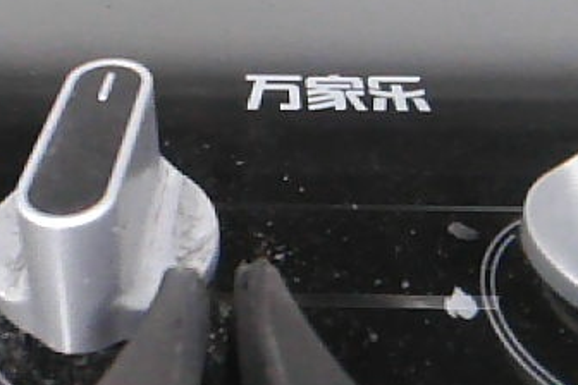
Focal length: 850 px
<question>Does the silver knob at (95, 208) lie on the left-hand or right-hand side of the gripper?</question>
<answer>My answer: left.</answer>
